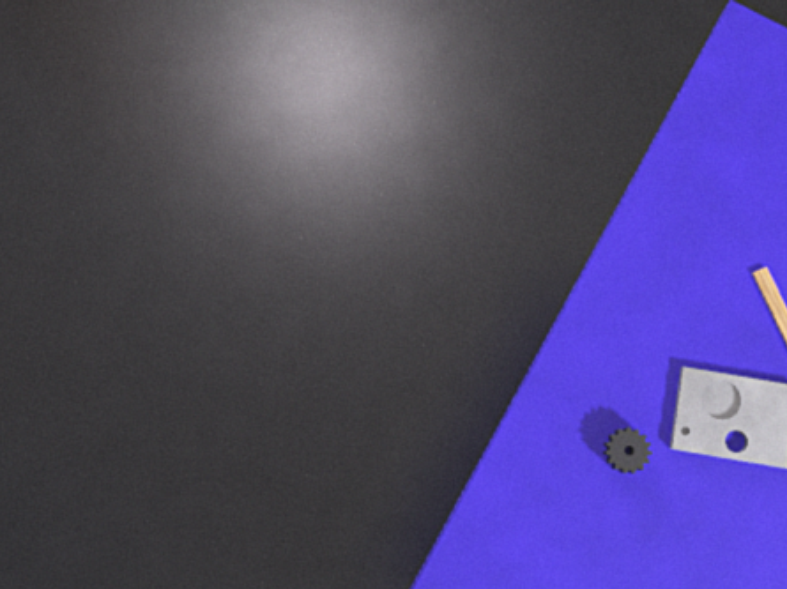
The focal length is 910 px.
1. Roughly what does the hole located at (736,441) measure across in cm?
2
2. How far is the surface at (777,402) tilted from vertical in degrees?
90
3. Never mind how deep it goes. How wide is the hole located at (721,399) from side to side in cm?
4
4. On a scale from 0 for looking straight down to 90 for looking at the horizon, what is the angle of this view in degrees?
11
